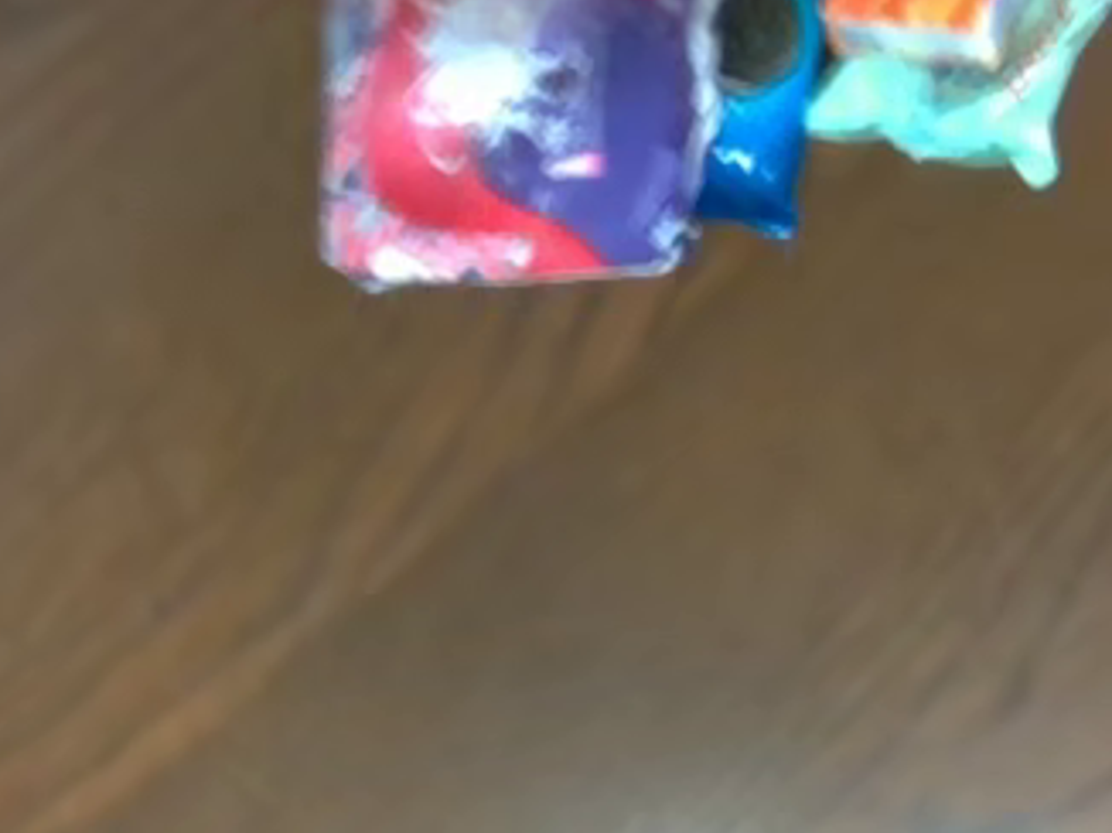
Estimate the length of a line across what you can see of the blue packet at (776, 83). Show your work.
True span ≈ 3.0 cm
Edge pixels: (723, 76), (814, 89)
Apparent span = √((814 - 723)² + (89 - 76)²) = 92 px
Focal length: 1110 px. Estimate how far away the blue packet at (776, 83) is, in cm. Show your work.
Depth = focal length · true span / apparent span = 1110 · 3.0 / 92 = 36.2 cm
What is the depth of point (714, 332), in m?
0.39
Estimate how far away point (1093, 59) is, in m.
0.36
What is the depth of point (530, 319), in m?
0.40
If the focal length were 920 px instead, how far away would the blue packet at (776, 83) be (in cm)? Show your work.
Depth = focal length · true span / apparent span = 920 · 3.0 / 92 = 30.0 cm
